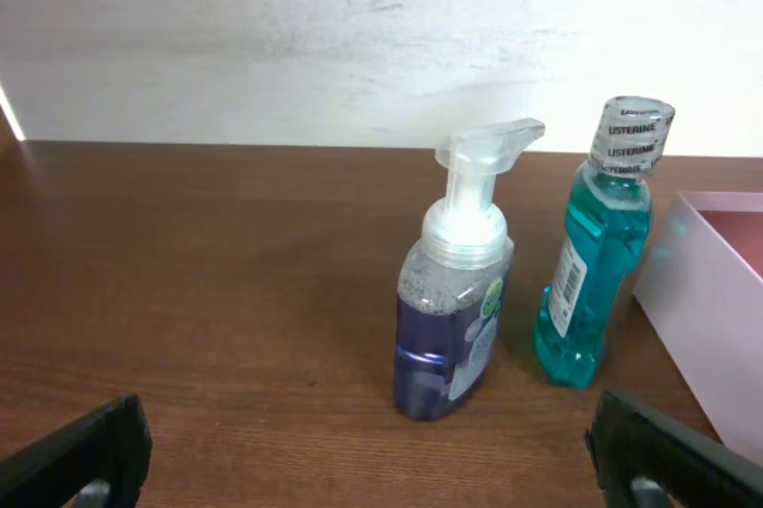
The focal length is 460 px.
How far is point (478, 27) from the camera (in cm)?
52.9
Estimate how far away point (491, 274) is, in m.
0.226
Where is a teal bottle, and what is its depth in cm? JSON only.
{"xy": [609, 203], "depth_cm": 23.2}
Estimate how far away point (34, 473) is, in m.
0.065
